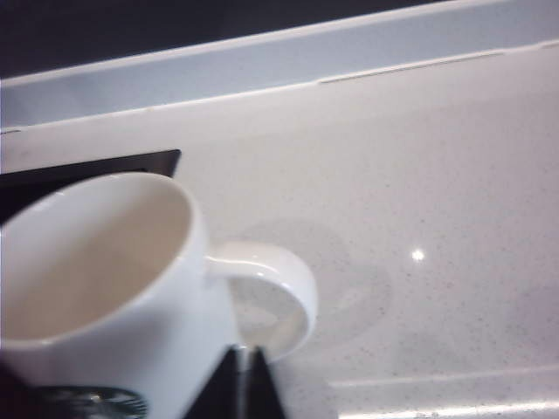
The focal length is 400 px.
**Question:** Which would the camera see as farther away: point (479, 394) or point (44, 363)?
**Answer:** point (479, 394)

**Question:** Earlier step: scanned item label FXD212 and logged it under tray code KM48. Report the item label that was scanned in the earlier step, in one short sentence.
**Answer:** The scanned item label was FXD212.

**Question:** Say the depth of the counter near (419, 175). I need it in m.
**Answer:** 0.287 m

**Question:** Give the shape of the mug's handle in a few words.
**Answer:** A rounded, curved loop

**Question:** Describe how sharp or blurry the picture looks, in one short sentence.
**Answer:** The picture is rather soft and blurry, especially close to the camera.

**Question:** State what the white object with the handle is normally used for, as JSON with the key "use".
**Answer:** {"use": "holding drinks such as coffee or tea"}

